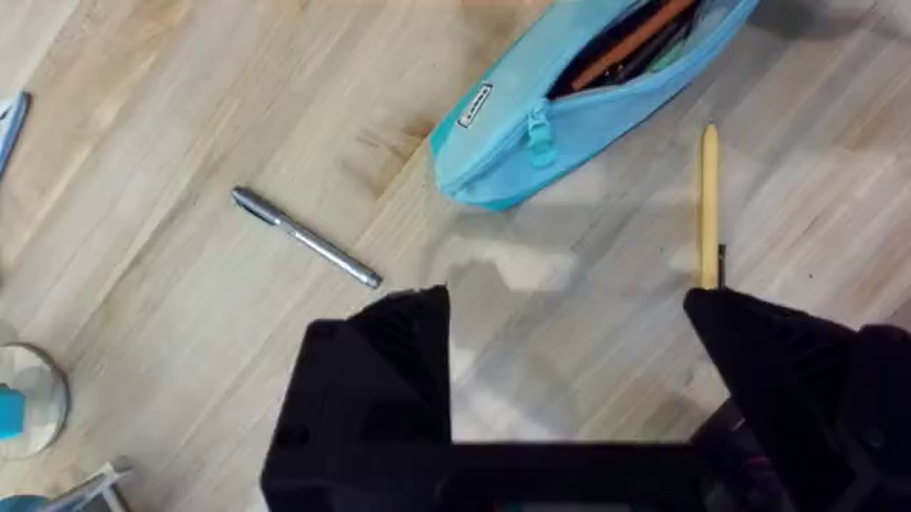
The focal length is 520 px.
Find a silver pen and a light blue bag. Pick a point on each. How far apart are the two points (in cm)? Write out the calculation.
Silver pen: pixel (245, 196), depth ≈ 41.7 cm
Light blue bag: pixel (514, 137), depth ≈ 30.7 cm
Offset across the image ≈ 20.4 cm
Depth offset = 41.7 - 30.7 = 11.0 cm
Distance = sqrt(offset across the image^2 + depth offset^2) = sqrt(20.4^2 + 11.0^2) = 23.2 cm
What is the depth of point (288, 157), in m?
0.42
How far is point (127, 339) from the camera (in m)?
0.45
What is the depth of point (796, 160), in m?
0.35
